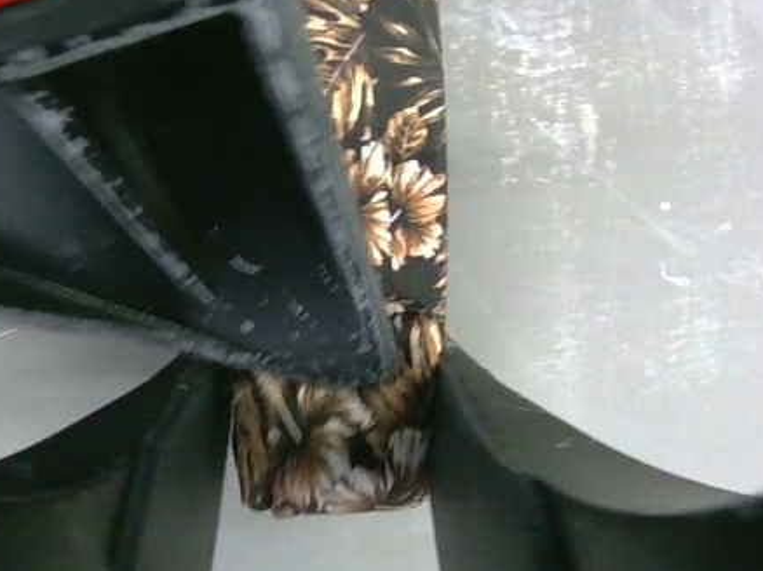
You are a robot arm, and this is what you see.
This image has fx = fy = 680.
Operator: Tell the distance of the fingers tips to the fabric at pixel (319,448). Measure in cm. Return JSON.
Robot: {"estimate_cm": 3.3}
